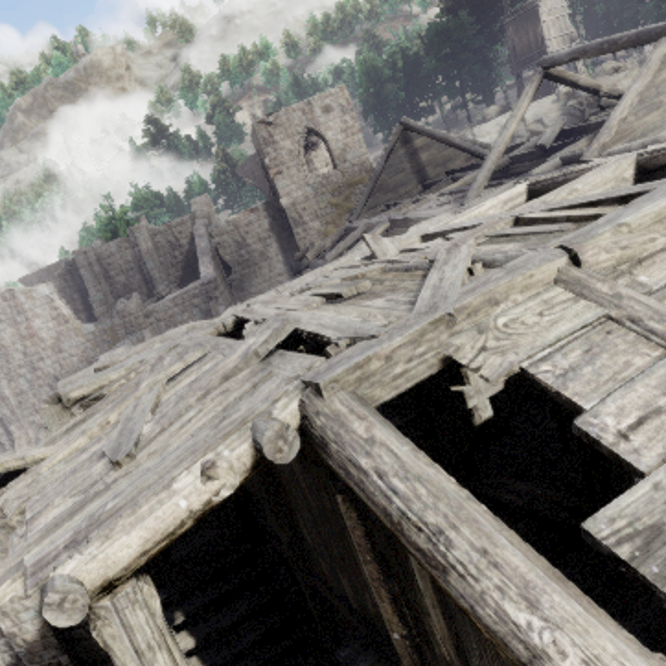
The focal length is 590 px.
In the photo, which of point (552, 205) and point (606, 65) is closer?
point (552, 205)

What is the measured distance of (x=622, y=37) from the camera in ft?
59.9

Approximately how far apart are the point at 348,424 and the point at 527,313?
1891 millimetres

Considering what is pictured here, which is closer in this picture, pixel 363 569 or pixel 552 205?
pixel 363 569

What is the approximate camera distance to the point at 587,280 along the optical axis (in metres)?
5.24

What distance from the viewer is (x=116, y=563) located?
13.0ft

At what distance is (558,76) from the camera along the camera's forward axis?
21.8 metres

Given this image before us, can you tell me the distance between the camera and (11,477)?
269 inches

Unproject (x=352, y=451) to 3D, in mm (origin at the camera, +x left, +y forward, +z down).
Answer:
(-126, 4157, 863)

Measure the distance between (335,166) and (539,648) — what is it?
119ft

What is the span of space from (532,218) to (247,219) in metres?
32.0

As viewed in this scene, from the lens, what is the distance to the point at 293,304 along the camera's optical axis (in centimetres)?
754

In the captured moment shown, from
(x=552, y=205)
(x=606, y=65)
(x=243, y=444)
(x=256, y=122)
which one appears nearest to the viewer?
(x=243, y=444)

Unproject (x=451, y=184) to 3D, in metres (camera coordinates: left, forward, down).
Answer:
(-4.91, 26.28, -6.12)

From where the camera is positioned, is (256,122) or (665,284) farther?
(256,122)

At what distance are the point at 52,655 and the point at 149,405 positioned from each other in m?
13.6

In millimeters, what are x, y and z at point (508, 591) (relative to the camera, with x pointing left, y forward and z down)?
(-965, 3213, 1444)

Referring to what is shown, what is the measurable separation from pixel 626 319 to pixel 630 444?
1.30 meters

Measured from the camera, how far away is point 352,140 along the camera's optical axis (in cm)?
3721

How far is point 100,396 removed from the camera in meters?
7.85

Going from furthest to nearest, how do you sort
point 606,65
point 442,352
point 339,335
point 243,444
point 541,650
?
point 606,65
point 339,335
point 442,352
point 243,444
point 541,650

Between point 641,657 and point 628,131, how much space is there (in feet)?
56.9

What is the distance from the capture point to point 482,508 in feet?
12.0
